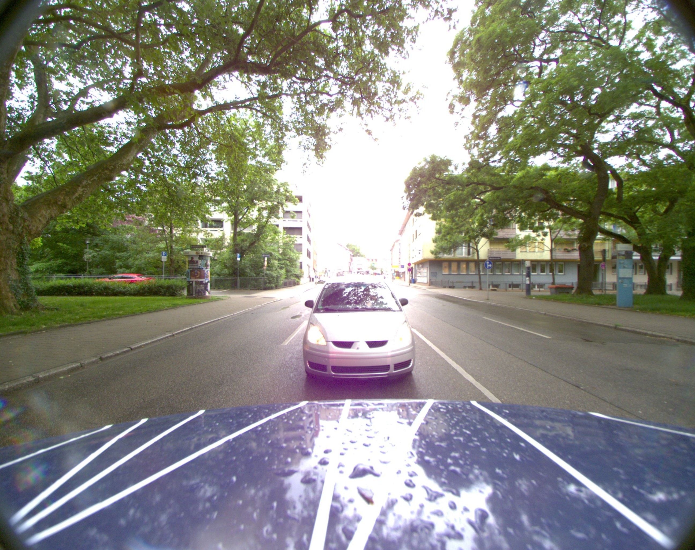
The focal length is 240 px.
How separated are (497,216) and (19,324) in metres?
23.6

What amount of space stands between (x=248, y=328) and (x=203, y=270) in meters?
8.17

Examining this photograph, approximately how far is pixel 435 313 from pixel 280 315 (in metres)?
6.64

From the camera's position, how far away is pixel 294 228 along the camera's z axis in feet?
153

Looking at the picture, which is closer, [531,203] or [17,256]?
[17,256]

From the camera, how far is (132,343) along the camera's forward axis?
238 inches

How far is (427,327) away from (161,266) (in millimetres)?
36683

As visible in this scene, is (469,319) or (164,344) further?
(469,319)

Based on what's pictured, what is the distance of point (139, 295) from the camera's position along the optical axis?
16302mm

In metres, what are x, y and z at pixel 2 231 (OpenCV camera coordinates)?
(-9.59, -1.29, 6.75)

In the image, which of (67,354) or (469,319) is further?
(469,319)

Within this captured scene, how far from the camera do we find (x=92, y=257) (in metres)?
23.5

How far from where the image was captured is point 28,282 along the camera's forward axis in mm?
7412

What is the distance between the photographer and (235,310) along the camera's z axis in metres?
11.5

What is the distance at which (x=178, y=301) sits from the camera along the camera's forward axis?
1334cm

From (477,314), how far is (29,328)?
1447 centimetres

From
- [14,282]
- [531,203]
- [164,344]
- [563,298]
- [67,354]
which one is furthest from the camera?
[531,203]

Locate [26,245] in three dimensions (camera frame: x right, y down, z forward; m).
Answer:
(-9.76, -0.97, 7.39)

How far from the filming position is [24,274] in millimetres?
7399

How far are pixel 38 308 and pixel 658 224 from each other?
22.8 metres

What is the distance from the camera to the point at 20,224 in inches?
284

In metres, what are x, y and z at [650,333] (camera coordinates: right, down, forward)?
(8.67, 1.59, 7.01)

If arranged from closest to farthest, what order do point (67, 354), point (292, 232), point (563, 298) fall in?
point (67, 354) < point (563, 298) < point (292, 232)
